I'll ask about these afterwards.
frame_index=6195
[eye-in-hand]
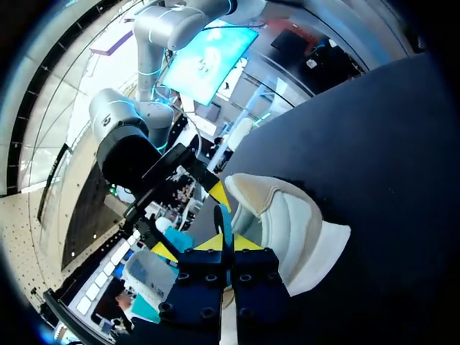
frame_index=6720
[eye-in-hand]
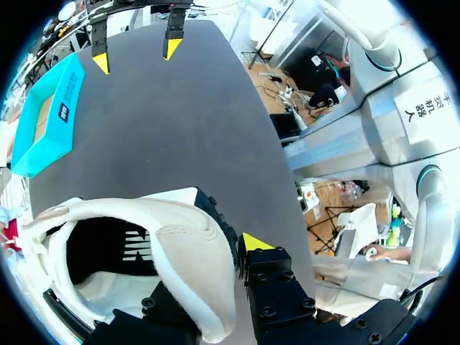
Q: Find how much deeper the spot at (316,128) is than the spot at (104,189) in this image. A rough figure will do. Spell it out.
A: thirty-six centimetres
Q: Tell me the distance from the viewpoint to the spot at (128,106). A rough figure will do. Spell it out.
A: thirty-four centimetres
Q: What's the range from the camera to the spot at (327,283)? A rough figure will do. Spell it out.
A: sixty-three centimetres
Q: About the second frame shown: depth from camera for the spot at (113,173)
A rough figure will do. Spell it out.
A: thirty-one centimetres
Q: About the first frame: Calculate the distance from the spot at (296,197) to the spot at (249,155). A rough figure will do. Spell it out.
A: fifty-two centimetres
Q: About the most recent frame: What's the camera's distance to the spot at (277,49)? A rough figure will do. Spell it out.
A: one hundred thirty-two centimetres
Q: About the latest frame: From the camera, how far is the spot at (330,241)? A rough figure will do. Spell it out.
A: one hundred six centimetres
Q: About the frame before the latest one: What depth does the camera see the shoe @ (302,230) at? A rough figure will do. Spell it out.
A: ten centimetres
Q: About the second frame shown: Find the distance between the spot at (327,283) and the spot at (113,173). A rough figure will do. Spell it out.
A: one hundred nineteen centimetres
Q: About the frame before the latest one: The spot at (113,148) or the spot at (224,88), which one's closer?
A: the spot at (113,148)
